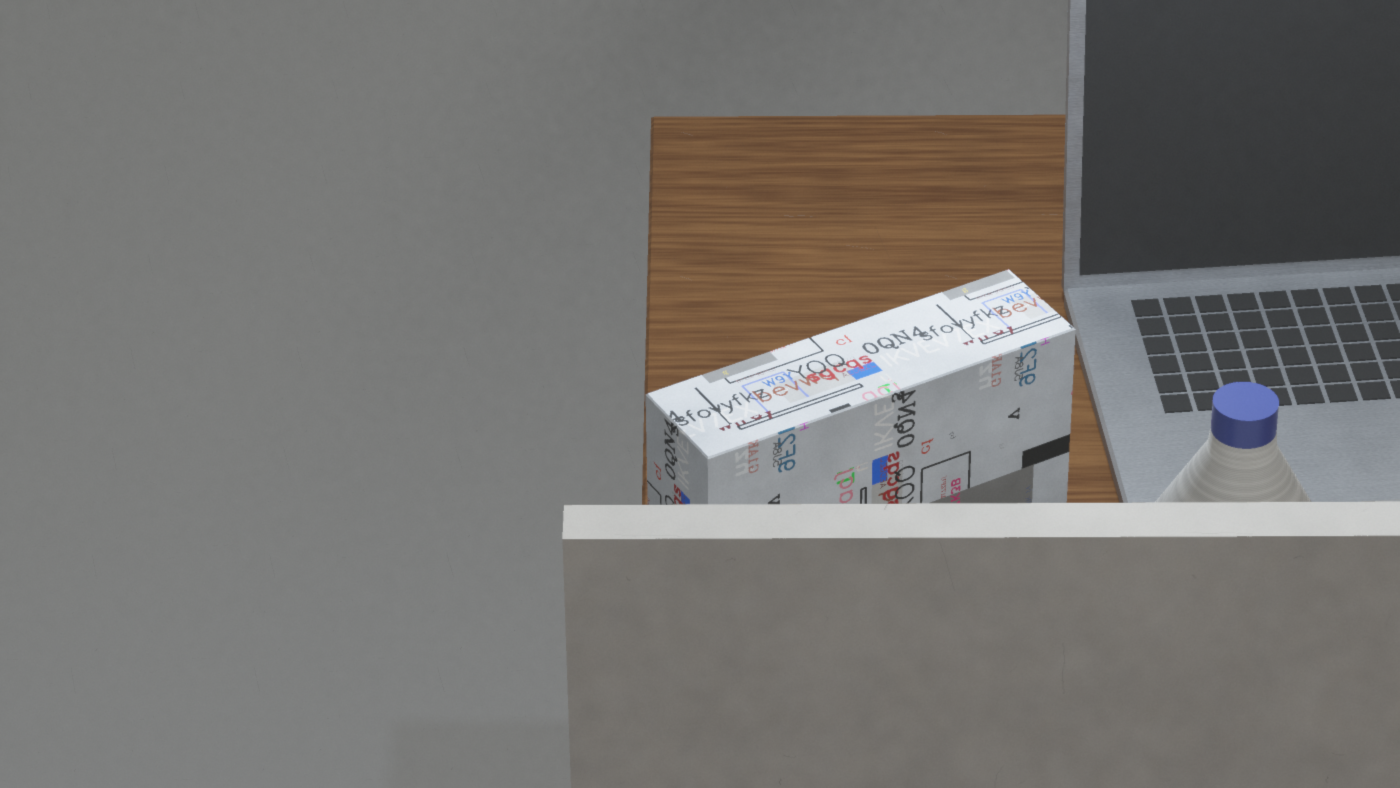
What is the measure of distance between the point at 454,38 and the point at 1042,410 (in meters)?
2.438

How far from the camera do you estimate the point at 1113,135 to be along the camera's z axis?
2547 mm

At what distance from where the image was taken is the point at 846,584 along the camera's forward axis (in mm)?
1599

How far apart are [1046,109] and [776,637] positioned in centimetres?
276.8

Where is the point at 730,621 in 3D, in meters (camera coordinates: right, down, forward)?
(0.011, 0.083, 1.609)

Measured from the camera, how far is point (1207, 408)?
249.5 cm

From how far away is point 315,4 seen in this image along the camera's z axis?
451.1 cm

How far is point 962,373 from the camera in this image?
6.690 feet

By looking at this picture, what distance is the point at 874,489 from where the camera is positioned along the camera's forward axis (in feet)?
6.725

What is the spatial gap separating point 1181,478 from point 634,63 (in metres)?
2.432

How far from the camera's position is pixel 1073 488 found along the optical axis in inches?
96.76

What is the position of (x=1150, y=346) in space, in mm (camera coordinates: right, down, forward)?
(260, -27, 2544)

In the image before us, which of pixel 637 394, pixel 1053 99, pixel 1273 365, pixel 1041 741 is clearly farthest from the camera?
pixel 1053 99

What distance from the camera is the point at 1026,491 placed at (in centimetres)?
210.4

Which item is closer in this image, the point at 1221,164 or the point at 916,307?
the point at 916,307

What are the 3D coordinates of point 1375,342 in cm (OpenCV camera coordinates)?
(39.1, -3.0, 254.6)

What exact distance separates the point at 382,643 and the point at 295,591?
105 millimetres

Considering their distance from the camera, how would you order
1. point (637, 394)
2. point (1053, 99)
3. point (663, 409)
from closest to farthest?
1. point (663, 409)
2. point (637, 394)
3. point (1053, 99)

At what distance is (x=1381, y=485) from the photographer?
2438mm

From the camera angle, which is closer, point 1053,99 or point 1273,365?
point 1273,365

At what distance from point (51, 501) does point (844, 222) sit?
1.353 meters

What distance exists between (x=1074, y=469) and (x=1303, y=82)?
271mm

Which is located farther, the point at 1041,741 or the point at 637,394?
the point at 637,394
